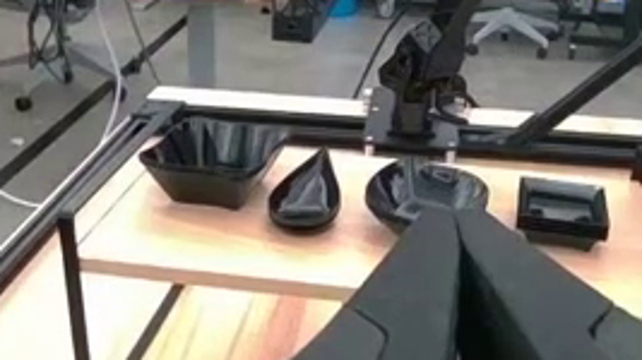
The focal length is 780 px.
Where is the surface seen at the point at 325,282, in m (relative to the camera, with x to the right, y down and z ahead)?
(0.004, 0.063, 0.498)

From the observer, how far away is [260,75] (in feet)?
10.804

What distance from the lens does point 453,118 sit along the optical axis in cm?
103.8

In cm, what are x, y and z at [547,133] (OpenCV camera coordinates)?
(29.4, -6.1, 99.1)

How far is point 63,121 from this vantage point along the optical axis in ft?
9.911

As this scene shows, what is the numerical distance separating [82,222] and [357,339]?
20.65 inches

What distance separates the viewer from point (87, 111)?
10.228 ft

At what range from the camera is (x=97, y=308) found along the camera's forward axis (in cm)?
71.4

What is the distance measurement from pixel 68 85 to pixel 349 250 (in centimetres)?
304.7

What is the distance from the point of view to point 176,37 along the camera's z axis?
373.3 cm

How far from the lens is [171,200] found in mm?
588

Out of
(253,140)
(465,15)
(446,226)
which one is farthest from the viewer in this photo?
(465,15)

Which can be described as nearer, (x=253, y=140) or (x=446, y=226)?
(x=446, y=226)

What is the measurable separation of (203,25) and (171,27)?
1370 mm

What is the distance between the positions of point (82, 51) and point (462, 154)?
278.8cm

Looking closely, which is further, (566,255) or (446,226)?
(566,255)

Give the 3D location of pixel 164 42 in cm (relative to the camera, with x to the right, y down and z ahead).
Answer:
(-71.7, -64.6, 364.2)

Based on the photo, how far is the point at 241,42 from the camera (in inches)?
144.83

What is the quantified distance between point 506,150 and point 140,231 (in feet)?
1.889

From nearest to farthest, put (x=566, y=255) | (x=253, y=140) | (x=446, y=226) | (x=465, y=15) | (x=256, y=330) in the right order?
(x=446, y=226) < (x=566, y=255) < (x=253, y=140) < (x=256, y=330) < (x=465, y=15)

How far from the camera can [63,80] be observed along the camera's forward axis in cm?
335.8

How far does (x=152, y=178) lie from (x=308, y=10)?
1.800 metres
